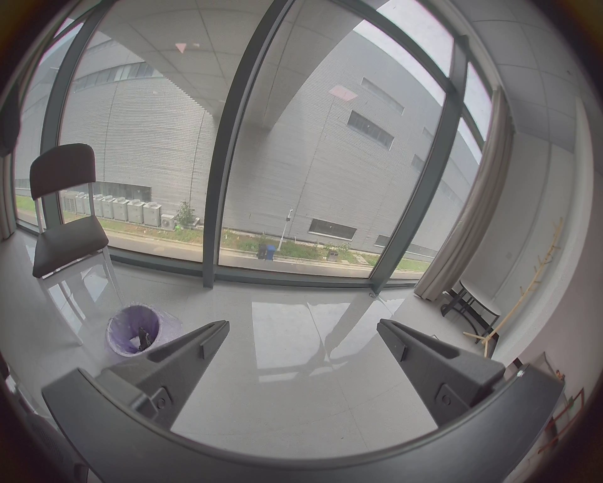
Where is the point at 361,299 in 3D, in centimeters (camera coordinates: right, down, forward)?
(52.0, 48.7, 129.8)

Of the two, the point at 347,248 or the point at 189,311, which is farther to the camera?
the point at 347,248

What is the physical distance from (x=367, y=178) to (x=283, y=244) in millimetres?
734

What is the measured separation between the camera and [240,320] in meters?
0.826

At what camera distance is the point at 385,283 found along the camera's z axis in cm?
141.5

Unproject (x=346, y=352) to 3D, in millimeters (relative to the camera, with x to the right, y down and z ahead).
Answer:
(266, 640, 822)

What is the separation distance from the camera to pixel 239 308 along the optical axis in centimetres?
88.6

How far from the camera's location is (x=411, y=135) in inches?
36.24

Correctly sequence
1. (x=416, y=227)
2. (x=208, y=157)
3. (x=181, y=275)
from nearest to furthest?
(x=208, y=157) < (x=181, y=275) < (x=416, y=227)

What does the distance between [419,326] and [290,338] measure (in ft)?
3.898

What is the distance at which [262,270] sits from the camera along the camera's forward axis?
1169 mm

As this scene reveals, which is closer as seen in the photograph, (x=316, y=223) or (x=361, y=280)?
(x=316, y=223)

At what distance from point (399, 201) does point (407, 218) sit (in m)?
0.168

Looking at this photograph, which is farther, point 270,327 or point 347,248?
point 347,248

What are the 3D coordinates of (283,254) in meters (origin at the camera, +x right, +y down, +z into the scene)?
(-0.122, 0.085, 1.148)

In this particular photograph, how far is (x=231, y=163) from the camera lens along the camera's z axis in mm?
779

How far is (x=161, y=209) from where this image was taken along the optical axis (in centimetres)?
78.2

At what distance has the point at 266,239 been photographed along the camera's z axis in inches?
41.64

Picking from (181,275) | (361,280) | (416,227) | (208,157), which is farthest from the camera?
(361,280)

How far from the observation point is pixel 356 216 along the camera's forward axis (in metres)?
1.145

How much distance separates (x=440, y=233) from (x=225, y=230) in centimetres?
210.0

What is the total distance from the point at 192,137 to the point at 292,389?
1306 mm

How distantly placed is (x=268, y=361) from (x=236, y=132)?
3.628 feet
